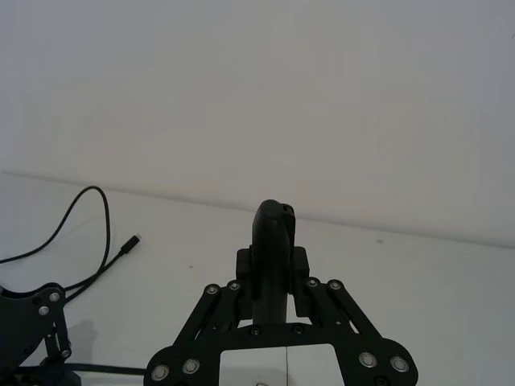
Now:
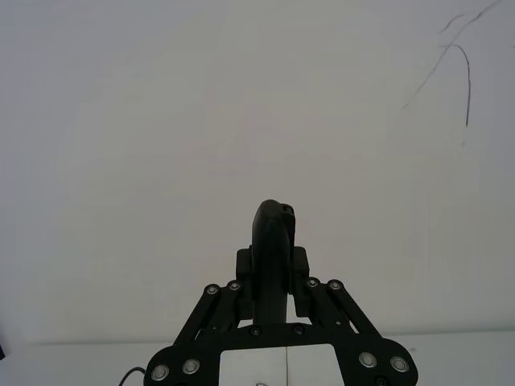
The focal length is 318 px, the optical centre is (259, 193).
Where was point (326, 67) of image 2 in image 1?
out of view
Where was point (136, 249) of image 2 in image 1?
[123, 83]
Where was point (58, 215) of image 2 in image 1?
[37, 20]
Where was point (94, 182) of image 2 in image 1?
out of view
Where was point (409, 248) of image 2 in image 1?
[411, 145]
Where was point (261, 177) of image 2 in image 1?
[278, 24]
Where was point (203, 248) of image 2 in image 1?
[196, 97]
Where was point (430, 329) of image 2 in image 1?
[400, 231]
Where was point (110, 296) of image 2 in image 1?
[89, 131]
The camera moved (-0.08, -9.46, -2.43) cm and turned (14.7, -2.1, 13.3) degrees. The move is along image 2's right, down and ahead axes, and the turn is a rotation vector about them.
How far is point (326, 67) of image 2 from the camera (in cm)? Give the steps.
Same point in image 1: out of view, so can't triangulate
Depth by eye ≈ 44.9 cm
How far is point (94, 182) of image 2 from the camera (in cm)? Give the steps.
Same point in image 1: out of view, so can't triangulate
Depth by eye ≈ 54.9 cm
